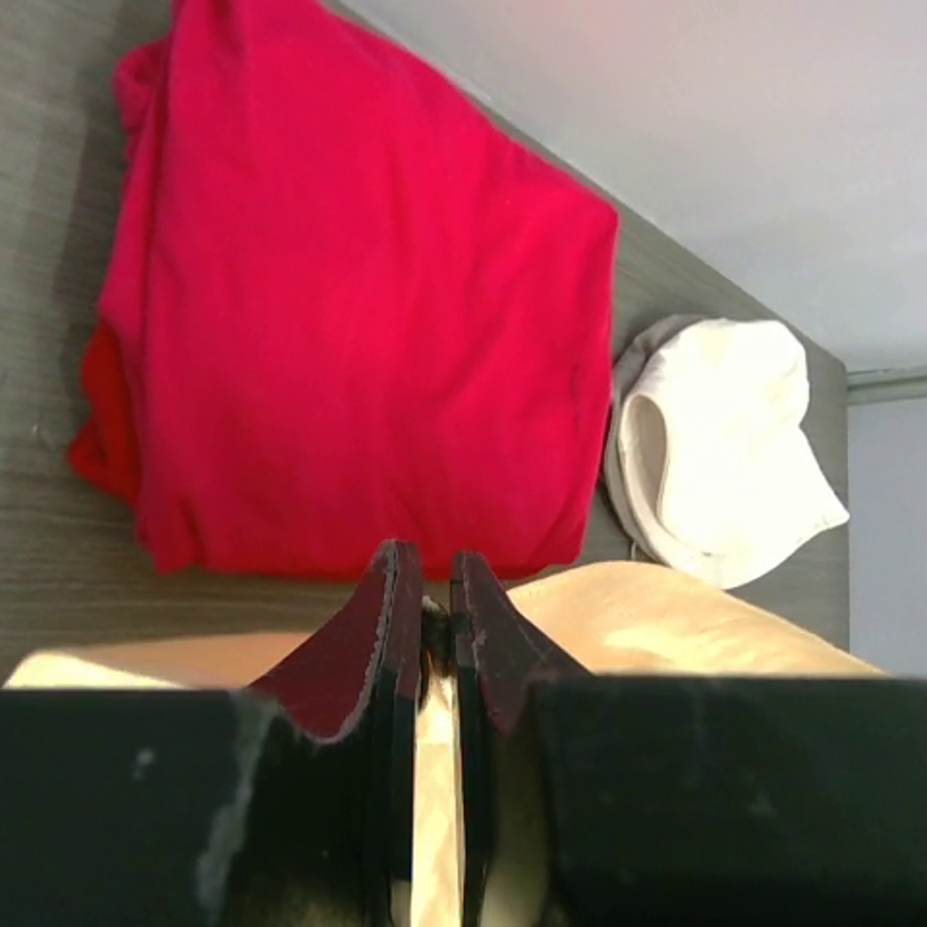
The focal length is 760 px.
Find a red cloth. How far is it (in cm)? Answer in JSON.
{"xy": [356, 300], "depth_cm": 30.1}
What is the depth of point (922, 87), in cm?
38.7
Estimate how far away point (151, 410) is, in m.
0.238
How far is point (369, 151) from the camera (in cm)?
29.7
